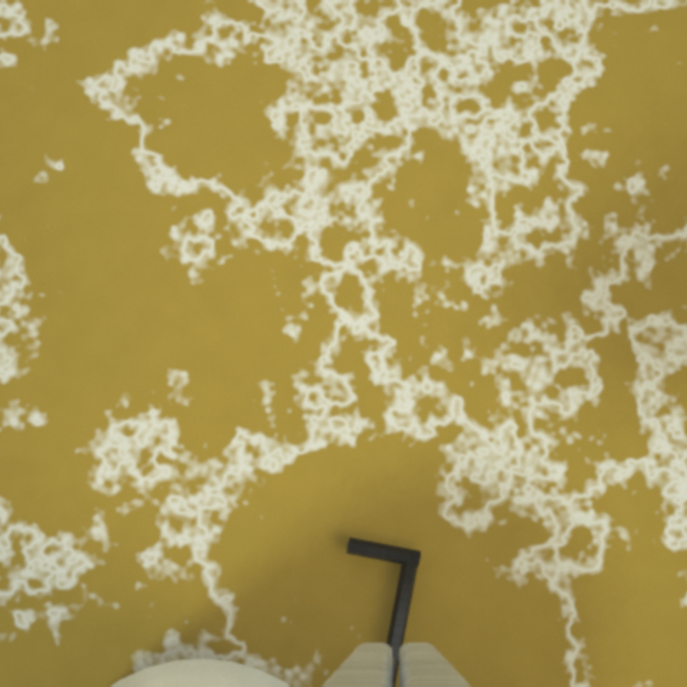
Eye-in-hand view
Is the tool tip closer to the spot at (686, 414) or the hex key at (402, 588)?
the hex key at (402, 588)
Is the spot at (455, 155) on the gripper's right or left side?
right
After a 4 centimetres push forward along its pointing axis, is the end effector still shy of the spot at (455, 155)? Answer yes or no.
yes
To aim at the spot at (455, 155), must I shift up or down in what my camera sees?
up
